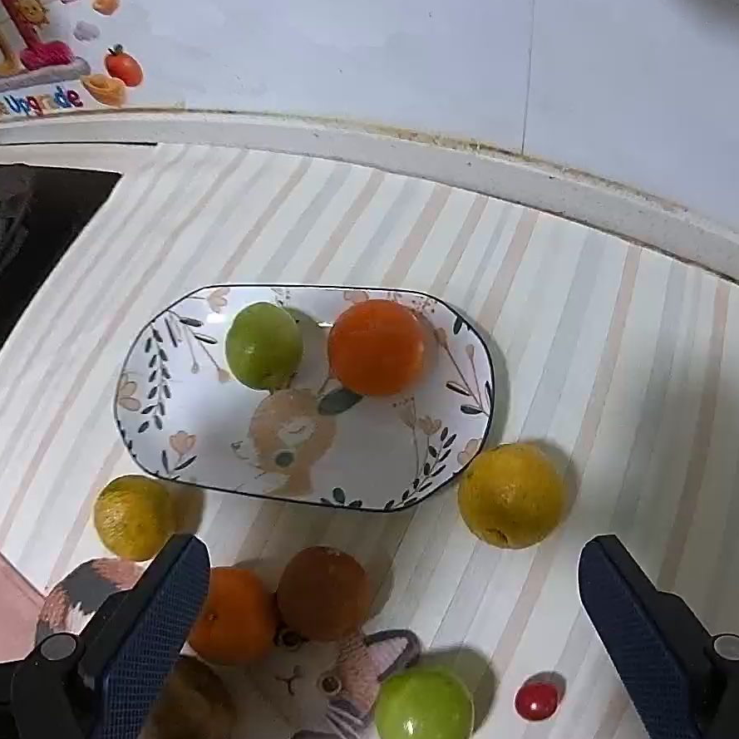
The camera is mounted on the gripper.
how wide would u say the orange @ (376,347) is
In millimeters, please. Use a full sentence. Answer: The breadth of the orange @ (376,347) is about 62 mm.
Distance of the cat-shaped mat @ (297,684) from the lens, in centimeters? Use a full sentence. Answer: The cat-shaped mat @ (297,684) is at a depth of 29.0 cm.
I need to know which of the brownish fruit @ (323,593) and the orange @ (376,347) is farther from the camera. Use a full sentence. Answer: For the brownish fruit @ (323,593) versus the orange @ (376,347), the deeper object is the orange.
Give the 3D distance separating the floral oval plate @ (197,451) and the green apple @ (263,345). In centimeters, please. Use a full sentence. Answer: The floral oval plate @ (197,451) and the green apple @ (263,345) sit about 9.5 cm from each other.
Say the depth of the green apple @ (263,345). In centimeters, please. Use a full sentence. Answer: The distance from the camera to the green apple @ (263,345) is 32.9 cm.
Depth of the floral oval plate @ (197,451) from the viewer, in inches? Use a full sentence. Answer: The camera is separated from the floral oval plate @ (197,451) by 13.8 in.
